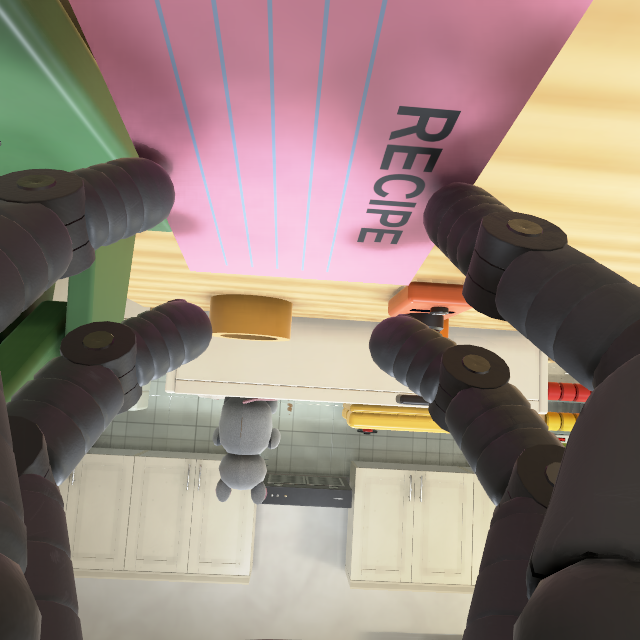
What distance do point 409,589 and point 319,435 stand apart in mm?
1175

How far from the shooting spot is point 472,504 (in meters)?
3.69

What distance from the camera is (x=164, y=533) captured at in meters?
3.57

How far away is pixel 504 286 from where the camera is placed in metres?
0.10

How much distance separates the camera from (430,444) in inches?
159.36

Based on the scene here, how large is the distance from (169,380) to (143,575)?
320.1cm

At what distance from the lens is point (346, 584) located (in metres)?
3.90

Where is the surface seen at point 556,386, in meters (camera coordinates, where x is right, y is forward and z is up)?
(0.456, 1.051, -0.128)

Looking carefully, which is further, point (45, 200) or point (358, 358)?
point (358, 358)

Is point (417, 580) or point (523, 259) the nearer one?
point (523, 259)

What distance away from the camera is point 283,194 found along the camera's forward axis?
0.441ft

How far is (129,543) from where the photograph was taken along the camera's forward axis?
11.622ft

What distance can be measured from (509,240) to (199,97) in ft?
0.21

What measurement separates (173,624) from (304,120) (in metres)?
4.41

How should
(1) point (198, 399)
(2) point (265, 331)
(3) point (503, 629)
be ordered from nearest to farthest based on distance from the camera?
(3) point (503, 629), (2) point (265, 331), (1) point (198, 399)

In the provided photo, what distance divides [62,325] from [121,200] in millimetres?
175

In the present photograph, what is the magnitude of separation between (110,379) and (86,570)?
4.02 m

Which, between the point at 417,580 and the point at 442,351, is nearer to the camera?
the point at 442,351

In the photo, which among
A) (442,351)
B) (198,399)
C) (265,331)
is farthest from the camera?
(198,399)

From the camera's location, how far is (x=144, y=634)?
3792mm

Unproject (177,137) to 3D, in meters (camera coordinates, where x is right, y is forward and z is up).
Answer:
(-0.030, 0.114, 0.038)

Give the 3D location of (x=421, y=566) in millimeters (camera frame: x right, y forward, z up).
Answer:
(674, 3623, -1637)

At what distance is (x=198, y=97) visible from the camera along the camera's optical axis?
0.332 ft
